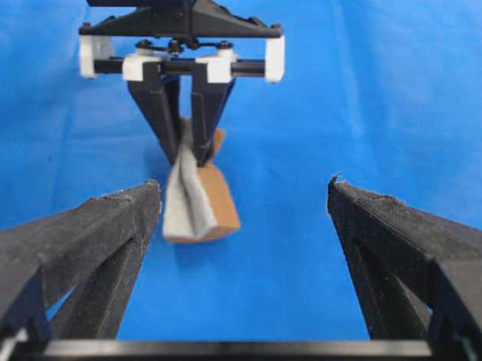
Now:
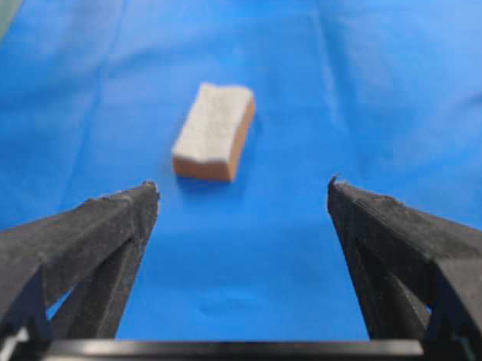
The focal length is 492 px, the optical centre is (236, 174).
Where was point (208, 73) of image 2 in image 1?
hidden
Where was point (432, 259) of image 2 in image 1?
on the gripper
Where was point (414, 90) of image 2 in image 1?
[460, 111]
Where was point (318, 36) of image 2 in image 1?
[338, 22]
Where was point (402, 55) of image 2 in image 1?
[445, 53]
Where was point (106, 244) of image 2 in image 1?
on the gripper
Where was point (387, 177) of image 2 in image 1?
hidden
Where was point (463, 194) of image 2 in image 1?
out of view
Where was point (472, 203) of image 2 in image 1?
out of view
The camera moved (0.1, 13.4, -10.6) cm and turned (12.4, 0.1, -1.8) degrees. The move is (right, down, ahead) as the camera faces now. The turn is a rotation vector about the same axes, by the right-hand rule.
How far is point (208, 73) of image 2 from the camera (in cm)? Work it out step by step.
In image 1: hidden, so can't triangulate
Depth by eye ~ 58.5 cm
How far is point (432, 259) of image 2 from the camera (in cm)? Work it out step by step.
In image 1: it moves with the camera, so can't triangulate
Depth by eye ~ 9.2 cm
